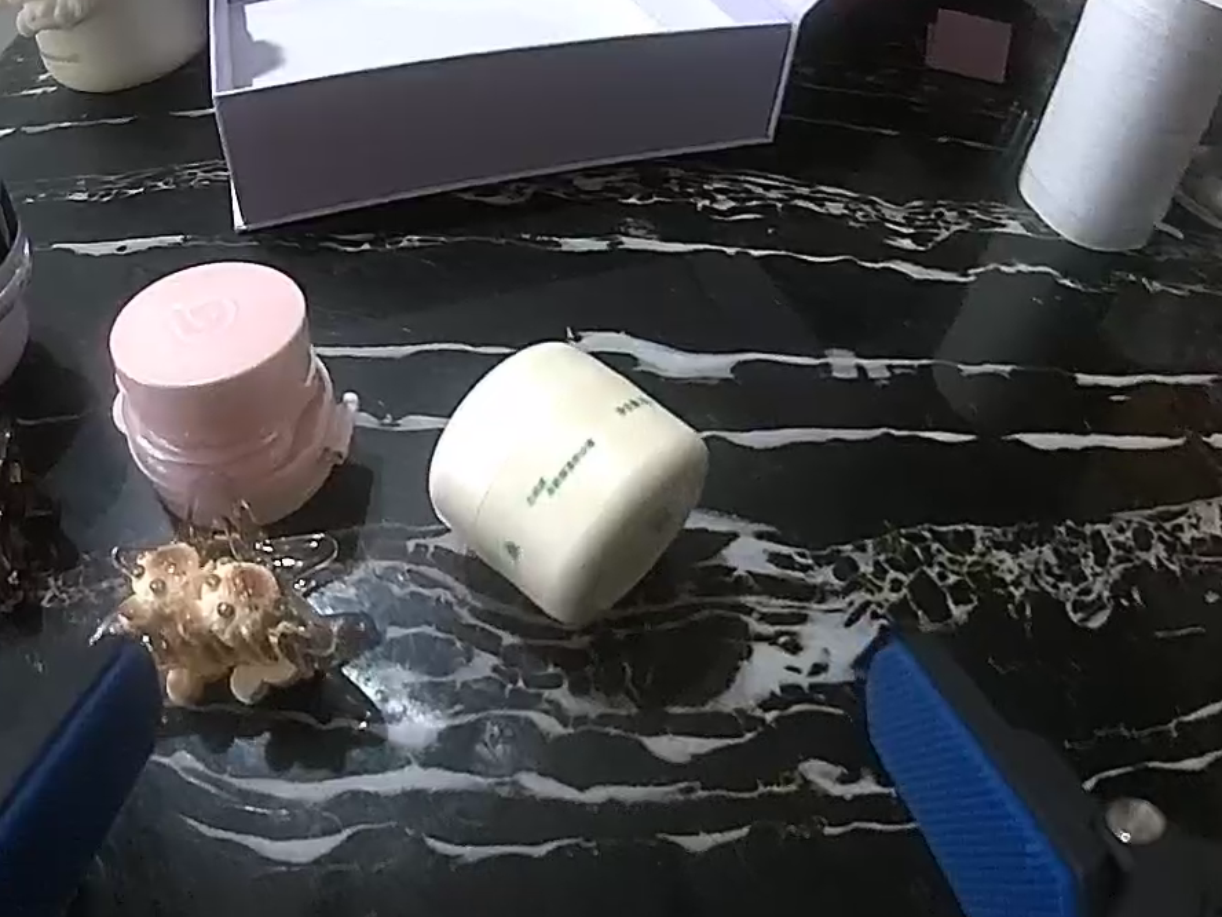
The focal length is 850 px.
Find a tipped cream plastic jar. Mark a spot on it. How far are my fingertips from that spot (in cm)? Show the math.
Where the fingertips would meet: at (519, 625), depth ≈ 12.9 cm
Tipped cream plastic jar: at (570, 481), depth ≈ 17.4 cm
Forward = object depth - fingertip depth = 17.4 - 12.9 = 4.5 cm
Right of the fingertips ≈ 1.1 cm
Down from the fingertips ≈ -1.8 cm
Distance = √(forward² + right² + down²) = √(4.5² + 1.1² + (-1.8)²) = 5.0 cm
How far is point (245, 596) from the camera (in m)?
0.162
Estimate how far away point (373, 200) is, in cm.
30.9
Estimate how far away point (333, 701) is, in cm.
19.1
